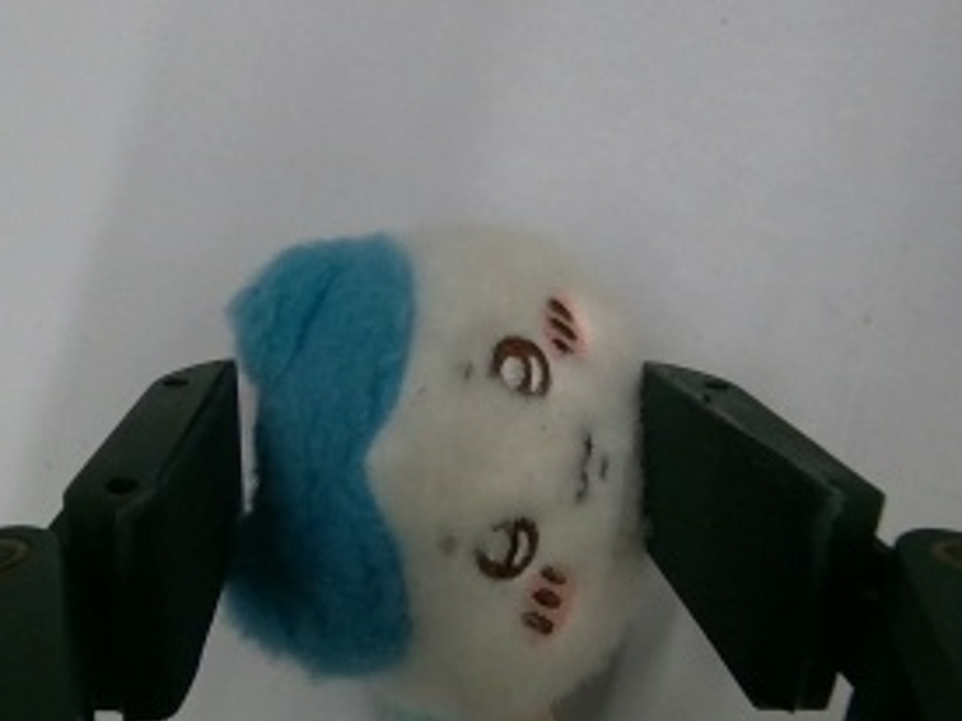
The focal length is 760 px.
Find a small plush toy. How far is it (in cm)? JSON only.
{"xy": [435, 561], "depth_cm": 7.8}
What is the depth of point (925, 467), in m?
0.113
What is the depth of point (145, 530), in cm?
6.7
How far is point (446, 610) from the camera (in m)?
0.079
